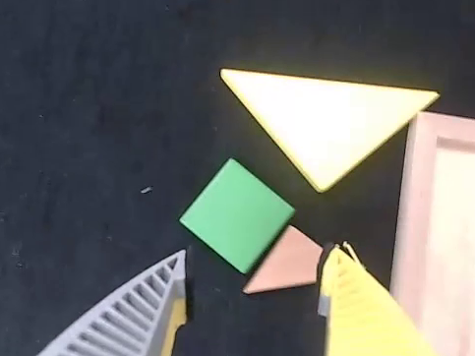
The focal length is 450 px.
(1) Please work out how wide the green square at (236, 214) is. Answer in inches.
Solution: 1.4 in.
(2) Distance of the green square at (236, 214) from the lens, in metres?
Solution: 0.186 m.
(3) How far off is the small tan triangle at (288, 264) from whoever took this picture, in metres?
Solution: 0.189 m.
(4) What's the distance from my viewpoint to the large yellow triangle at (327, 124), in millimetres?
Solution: 192 mm.
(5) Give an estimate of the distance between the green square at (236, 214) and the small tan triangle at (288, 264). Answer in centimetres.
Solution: 3.1 cm.
